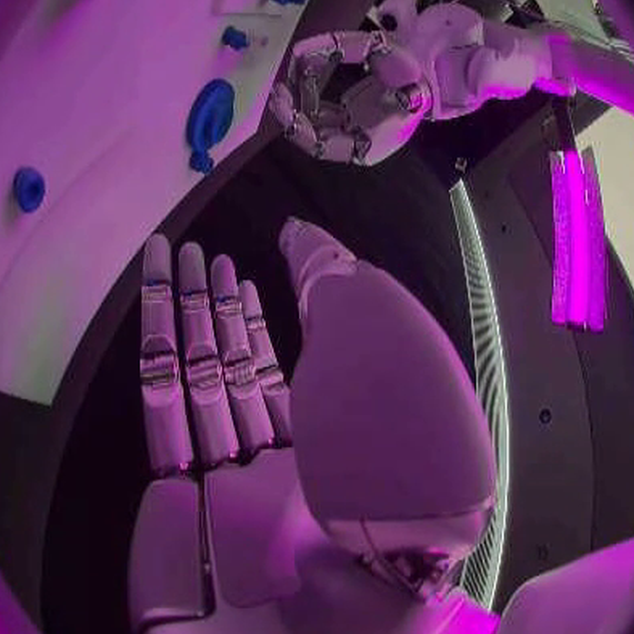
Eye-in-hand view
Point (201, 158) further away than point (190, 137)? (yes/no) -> yes
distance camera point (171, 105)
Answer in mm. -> 107 millimeters
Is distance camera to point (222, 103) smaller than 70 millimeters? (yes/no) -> no
